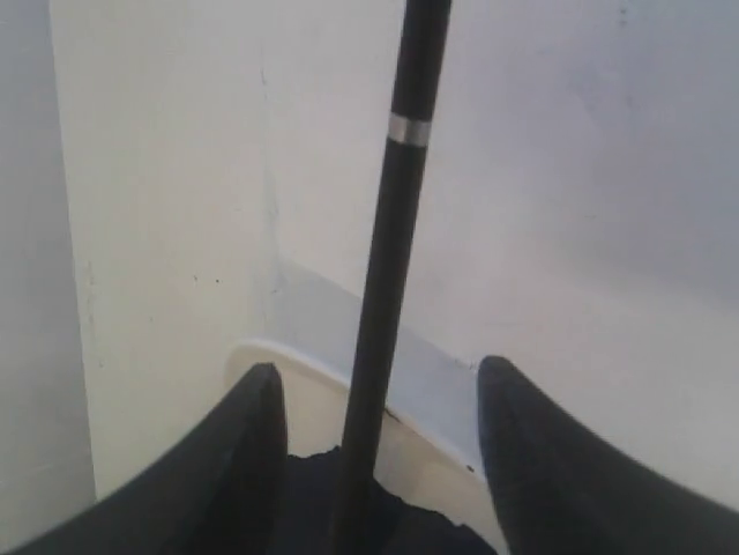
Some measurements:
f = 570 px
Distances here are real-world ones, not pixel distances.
[INFO] pixel (516,348) / pixel (304,278) distance: 9.9 cm
[INFO] pixel (163,76) observed depth: 28.7 cm
[INFO] est. distance pixel (215,324) to pixel (172,32): 14.4 cm
[INFO] range pixel (88,226) to pixel (163,76): 17.0 cm
[INFO] pixel (516,348)/pixel (304,278) farther from lens: Pixel (304,278)
[INFO] depth to pixel (172,32): 27.2 cm
[INFO] pixel (54,213) camera depth: 50.6 cm
[INFO] closer to camera (pixel (88,226) vs pixel (215,324)): Pixel (215,324)
